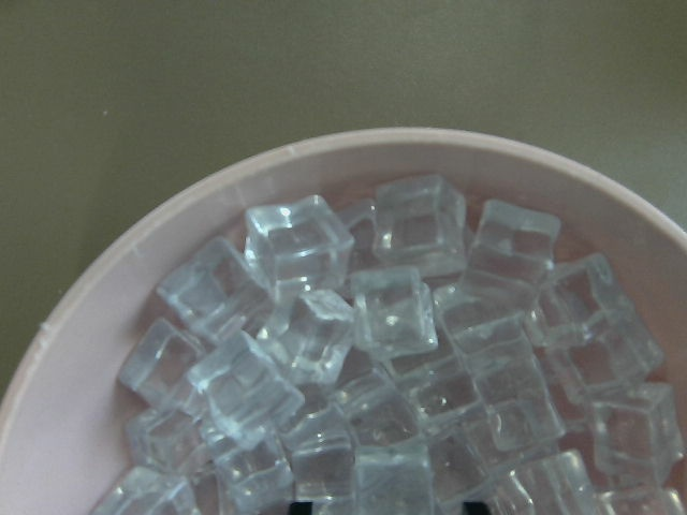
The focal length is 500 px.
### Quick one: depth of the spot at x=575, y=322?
Approximately 0.155 metres

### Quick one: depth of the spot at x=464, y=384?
Approximately 0.162 metres

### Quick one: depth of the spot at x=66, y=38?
Approximately 0.212 metres

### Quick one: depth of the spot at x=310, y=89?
Approximately 0.216 metres

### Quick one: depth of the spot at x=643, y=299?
Approximately 0.147 metres

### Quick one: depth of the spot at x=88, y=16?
Approximately 0.212 metres

